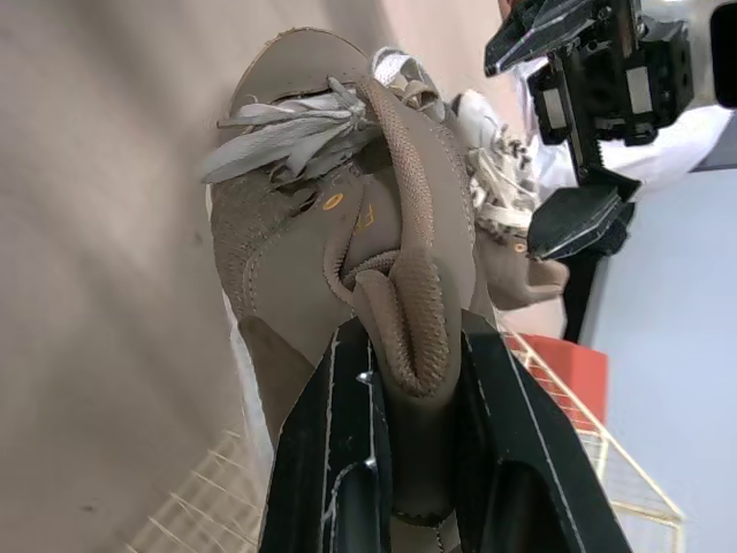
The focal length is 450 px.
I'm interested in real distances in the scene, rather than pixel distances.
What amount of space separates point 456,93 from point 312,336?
0.458 meters

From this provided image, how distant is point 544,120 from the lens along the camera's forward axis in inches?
8.39

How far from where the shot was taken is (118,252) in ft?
0.729

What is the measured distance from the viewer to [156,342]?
0.238 metres

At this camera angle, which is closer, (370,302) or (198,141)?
(370,302)

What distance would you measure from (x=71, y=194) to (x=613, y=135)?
248 mm

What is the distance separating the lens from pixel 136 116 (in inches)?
8.92

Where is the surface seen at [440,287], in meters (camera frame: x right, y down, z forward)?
(0.012, 0.001, 0.075)

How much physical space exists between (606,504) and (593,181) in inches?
7.66

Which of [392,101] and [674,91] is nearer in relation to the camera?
[392,101]

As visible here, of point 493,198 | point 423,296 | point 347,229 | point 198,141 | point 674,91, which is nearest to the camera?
point 423,296

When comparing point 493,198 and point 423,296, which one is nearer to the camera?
point 423,296

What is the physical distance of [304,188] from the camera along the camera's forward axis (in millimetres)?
141

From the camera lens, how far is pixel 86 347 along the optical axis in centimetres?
21.3

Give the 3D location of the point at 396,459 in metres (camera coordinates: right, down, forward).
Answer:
(0.005, 0.028, 0.070)

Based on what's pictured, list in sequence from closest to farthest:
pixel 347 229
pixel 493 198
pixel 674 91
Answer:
pixel 347 229 < pixel 674 91 < pixel 493 198

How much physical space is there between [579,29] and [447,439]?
0.168 m

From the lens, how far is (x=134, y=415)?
23.0cm

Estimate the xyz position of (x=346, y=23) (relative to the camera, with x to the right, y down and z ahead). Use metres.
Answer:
(-0.016, -0.202, 0.348)

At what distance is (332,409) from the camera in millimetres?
61

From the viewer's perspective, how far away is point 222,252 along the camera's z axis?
13.9 cm

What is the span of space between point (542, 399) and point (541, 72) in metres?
0.187

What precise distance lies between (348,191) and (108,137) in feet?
0.521
